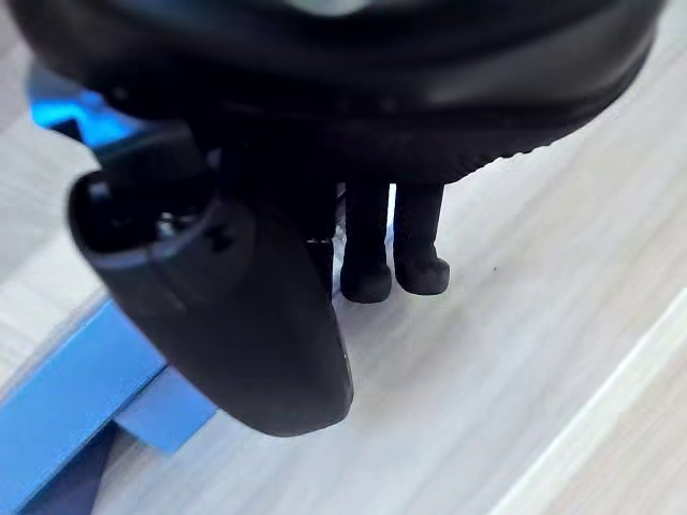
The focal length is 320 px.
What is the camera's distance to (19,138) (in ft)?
1.21

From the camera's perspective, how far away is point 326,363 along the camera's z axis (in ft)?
0.25

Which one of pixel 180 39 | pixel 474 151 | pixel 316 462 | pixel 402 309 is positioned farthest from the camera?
pixel 402 309

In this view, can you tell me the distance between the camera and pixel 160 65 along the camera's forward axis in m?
0.04

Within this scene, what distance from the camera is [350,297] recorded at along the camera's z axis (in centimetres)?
12.1

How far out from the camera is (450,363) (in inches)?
4.30

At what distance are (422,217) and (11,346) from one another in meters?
0.55

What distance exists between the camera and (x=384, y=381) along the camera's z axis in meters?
0.12

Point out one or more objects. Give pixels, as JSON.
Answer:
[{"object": "cabinet", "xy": [515, 323]}, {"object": "folder", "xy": [64, 398]}]

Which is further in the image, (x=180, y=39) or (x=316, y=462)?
(x=316, y=462)

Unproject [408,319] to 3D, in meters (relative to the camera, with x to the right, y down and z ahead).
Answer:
(0.025, 0.025, 0.138)

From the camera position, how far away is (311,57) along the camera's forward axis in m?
0.04

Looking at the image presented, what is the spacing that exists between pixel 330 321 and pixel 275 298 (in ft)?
0.06

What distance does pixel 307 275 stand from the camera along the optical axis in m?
0.07

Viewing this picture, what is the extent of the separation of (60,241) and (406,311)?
1.539 ft

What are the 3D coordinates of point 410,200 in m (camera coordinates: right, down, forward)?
(0.022, -0.022, 0.119)

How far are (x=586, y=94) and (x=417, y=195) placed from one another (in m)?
0.07

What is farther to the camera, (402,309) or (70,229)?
(402,309)
